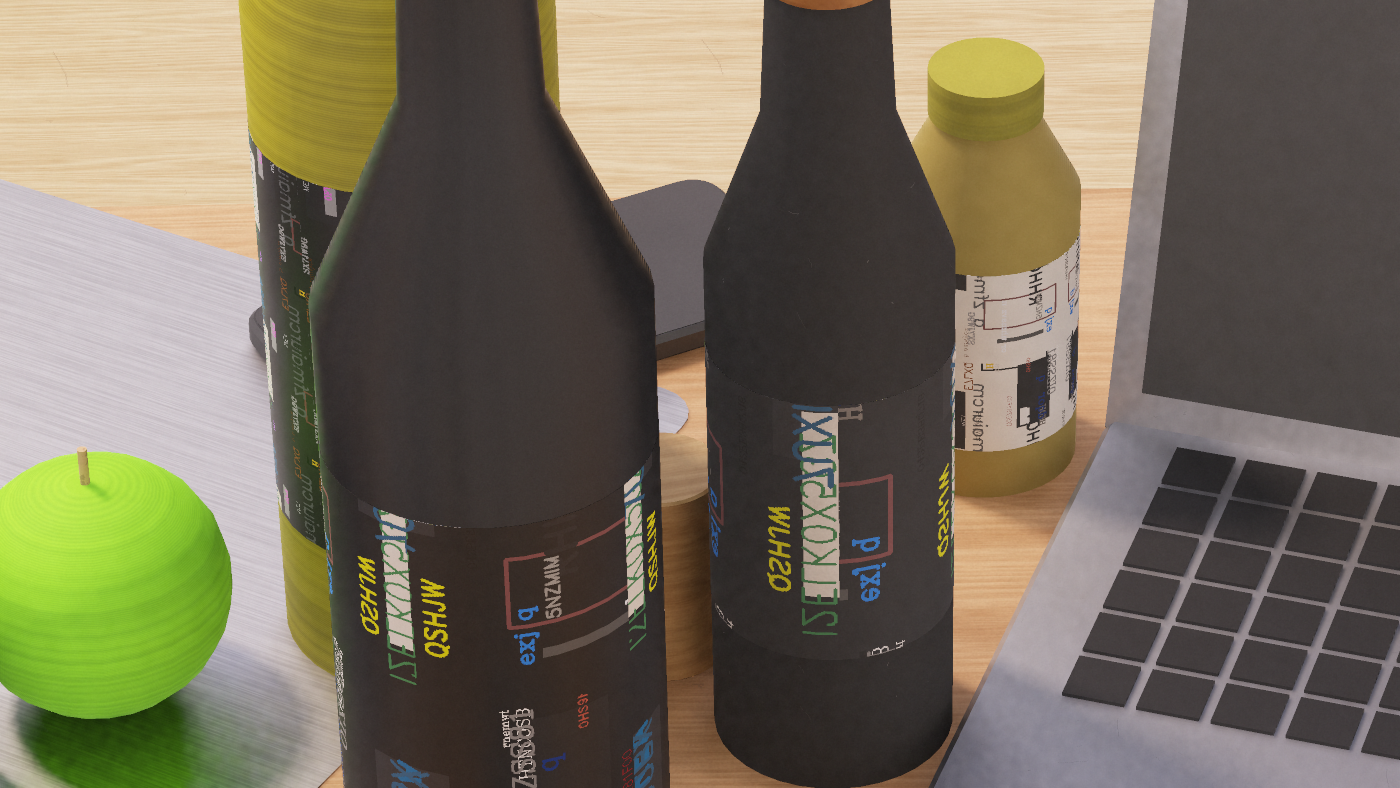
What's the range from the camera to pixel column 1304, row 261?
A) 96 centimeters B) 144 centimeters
B)
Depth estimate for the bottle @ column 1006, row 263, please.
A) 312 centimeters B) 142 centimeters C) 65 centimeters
B)
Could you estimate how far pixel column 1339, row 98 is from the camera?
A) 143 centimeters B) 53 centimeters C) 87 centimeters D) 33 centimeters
A)
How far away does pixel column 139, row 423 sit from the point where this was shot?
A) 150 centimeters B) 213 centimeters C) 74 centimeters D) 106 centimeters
A)
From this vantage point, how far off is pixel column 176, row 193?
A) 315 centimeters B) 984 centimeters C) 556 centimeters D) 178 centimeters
A)
